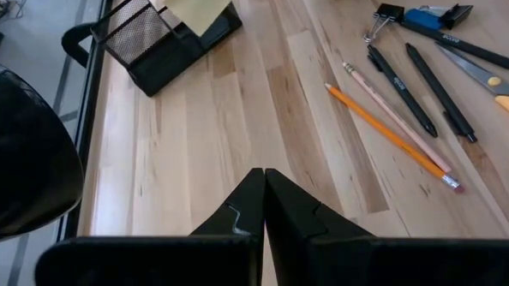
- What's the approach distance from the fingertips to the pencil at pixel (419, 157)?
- 0.165 meters along the approach axis.
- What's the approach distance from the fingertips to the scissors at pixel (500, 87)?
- 0.195 meters along the approach axis.
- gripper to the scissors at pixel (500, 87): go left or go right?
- Right, I think.
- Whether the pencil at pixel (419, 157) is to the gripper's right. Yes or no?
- yes
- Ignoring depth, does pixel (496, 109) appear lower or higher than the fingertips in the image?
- In the image, pixel (496, 109) appears higher than the fingertips.
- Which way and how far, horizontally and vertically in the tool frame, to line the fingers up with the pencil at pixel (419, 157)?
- You'd move 0.172 meters right and 0.066 meters down.
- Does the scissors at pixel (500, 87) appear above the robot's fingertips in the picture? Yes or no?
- Yes.
